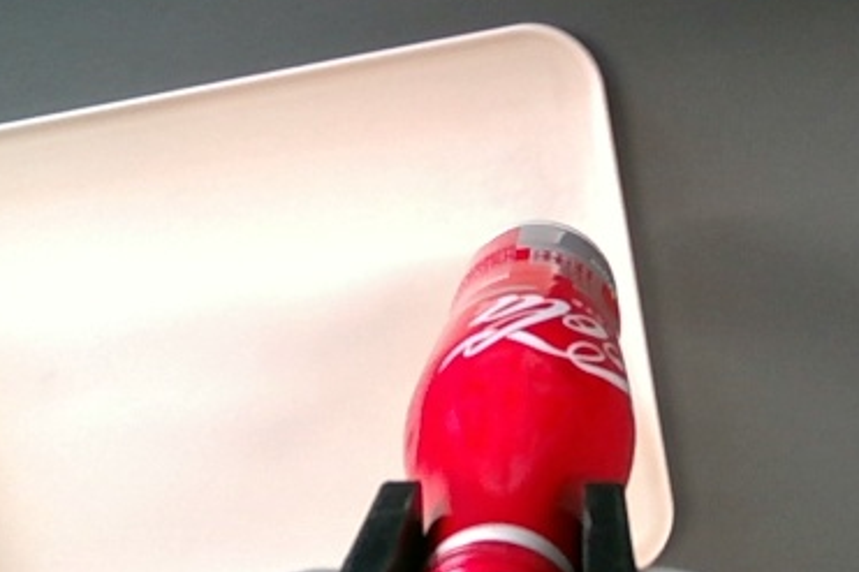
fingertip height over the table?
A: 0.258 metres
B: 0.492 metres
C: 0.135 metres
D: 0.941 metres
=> A
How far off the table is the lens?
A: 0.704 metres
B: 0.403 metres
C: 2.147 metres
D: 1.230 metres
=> B
